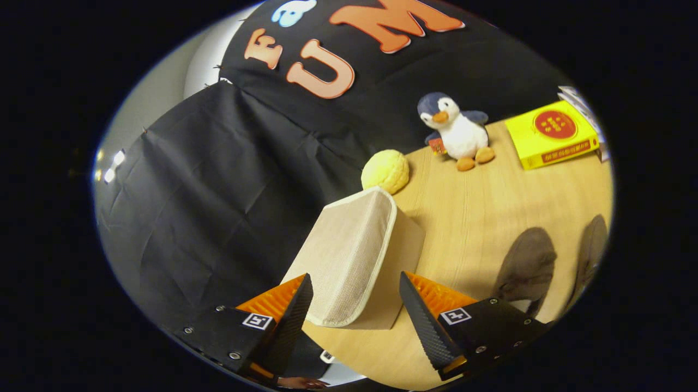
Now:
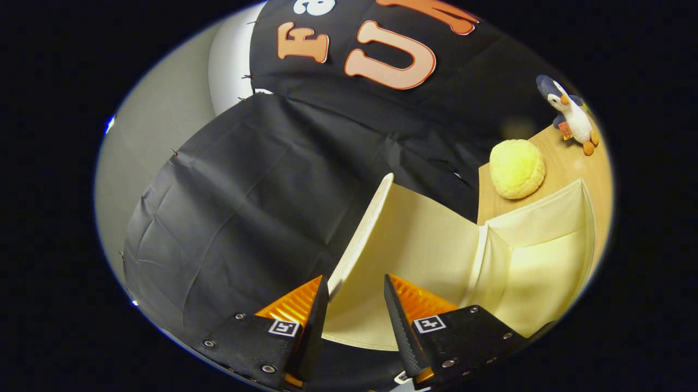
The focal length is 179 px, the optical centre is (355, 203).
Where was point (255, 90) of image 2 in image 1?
[220, 78]
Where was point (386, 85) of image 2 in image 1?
[313, 93]
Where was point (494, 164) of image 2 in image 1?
[365, 167]
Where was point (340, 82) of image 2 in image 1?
[283, 84]
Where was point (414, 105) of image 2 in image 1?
[335, 111]
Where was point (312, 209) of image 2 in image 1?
[238, 186]
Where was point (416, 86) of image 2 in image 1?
[335, 97]
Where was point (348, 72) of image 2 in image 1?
[288, 79]
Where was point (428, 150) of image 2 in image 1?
[341, 148]
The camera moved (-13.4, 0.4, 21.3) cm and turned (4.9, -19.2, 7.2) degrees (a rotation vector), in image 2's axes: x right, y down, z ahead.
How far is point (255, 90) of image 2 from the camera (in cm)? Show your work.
Match in image 1: (220, 78)
Lens distortion: too large to triangulate
Estimated depth ~ 79.9 cm
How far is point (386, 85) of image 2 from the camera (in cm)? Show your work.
Match in image 1: (313, 93)
Lens distortion: too large to triangulate
Estimated depth ~ 54.6 cm
